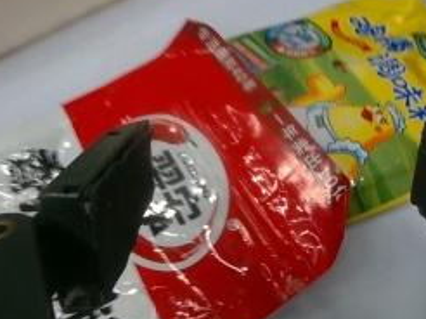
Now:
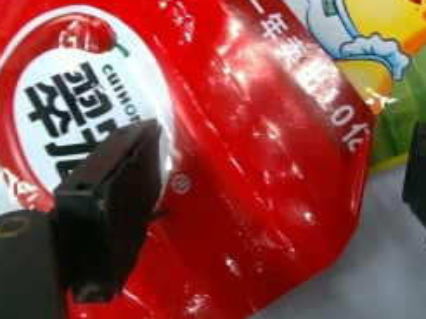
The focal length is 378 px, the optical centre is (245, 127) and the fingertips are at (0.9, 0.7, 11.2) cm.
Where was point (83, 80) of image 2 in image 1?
[165, 161]
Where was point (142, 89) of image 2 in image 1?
[206, 168]
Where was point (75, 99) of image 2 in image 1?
[158, 173]
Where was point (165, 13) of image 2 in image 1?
[221, 122]
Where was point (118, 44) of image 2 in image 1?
[189, 139]
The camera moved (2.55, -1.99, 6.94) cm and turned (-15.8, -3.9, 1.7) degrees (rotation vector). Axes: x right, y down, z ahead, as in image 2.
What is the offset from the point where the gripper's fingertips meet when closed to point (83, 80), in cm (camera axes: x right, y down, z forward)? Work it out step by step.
Match in image 1: (165, 161)
Lens distortion: small
Corrected for the turn = (165, 161) rotated by (15.8, 3.9, -1.7) degrees = (190, 58)
Disparity in x = 190 - 83 = 107 px
Pixels from centre = 190 - 245 = -55 px
Depth = (focal length × move right - pixels from centre × move ahead) / disparity = (378 × 2.55 - (-55) × 6.94) / 107 = (963.9 - (-381.7)) / 107 = 1345.6 / 107 = 12.6 cm
Right of the camera = (x - centre x) × depth / focal length = (83 - 245) × 12.6 / 378 = -5.4 cm
Down from the camera = (y - centre y) × depth / focal length = (80 - 127) × 12.6 / 378 = -1.6 cm
Offset = (right, down, depth) - fingertips = (-5.4, -1.6, 12.6) - (0.9, 0.7, 11.2) = (-6.3, -2.3, 1.4) cm
Between the fingers? no
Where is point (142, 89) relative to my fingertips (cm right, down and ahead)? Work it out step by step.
Match in image 1: (206, 168)
Lens distortion: small
Corrected for the turn = (206, 168) rotated by (15.8, 3.9, -1.7) degrees = (231, 64)
Disparity in x = 231 - 142 = 89 px
Pixels from centre = 231 - 245 = -14 px
Depth = (focal length × move right - pixels from centre × move ahead) / disparity = (378 × 2.55 - (-14) × 6.94) / 89 = (963.9 - (-97.16)) / 89 = 1061.06 / 89 = 11.9 cm
Right of the camera = (x - centre x) × depth / focal length = (142 - 245) × 11.9 / 378 = -3.2 cm
Down from the camera = (y - centre y) × depth / focal length = (89 - 127) × 11.9 / 378 = -1.2 cm
Offset = (right, down, depth) - fingertips = (-3.2, -1.2, 11.9) - (0.9, 0.7, 11.2) = (-4.1, -1.9, 0.7) cm
Between the fingers? maybe
